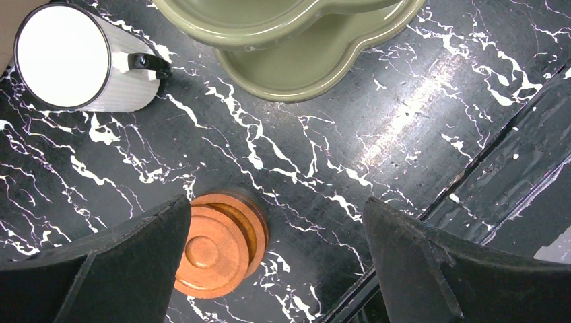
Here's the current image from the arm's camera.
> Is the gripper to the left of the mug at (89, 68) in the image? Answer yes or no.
No
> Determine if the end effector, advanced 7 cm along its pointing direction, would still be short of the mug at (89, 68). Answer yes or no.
Yes
